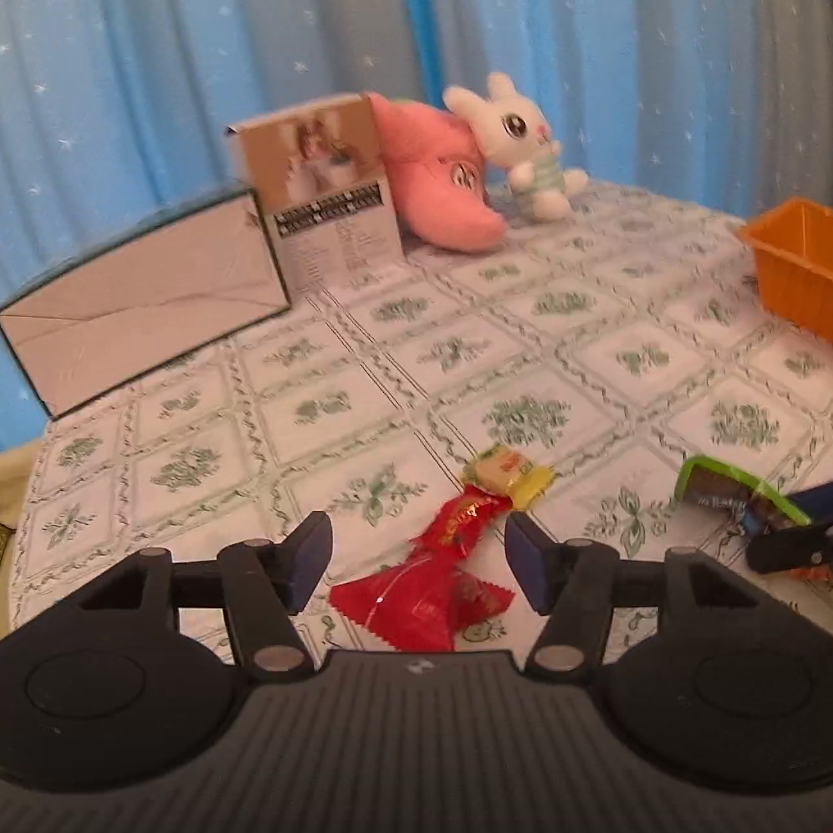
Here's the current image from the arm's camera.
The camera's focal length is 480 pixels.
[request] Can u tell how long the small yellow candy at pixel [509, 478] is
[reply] close to 3.8 cm
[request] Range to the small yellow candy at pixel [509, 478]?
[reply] It's about 23.4 cm away.
